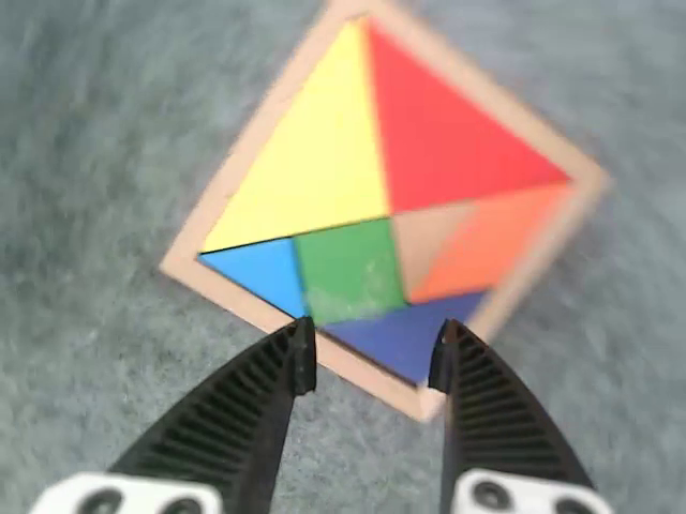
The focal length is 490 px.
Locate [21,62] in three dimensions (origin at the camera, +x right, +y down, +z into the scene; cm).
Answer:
(-11.7, -7.0, 18.0)

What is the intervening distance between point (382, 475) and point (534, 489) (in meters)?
0.149

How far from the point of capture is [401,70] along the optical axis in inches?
7.18

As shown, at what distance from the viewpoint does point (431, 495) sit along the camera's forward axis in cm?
21.4

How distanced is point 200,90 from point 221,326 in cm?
9.4

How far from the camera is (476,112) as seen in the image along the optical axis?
7.32 inches

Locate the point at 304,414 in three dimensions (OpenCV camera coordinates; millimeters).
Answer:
(-14, 69, 205)

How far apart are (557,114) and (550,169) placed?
0.022 metres

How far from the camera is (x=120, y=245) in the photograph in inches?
7.47

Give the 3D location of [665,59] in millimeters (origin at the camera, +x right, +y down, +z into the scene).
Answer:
(127, -74, 188)

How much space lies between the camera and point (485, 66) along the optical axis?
185 mm

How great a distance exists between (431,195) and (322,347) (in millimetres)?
74

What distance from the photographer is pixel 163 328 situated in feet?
0.639

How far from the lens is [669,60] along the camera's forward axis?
0.617 feet

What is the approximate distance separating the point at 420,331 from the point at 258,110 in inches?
4.29

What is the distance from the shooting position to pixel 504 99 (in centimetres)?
18.7

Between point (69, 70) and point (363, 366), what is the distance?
0.161 metres

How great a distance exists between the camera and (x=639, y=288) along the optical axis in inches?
8.07
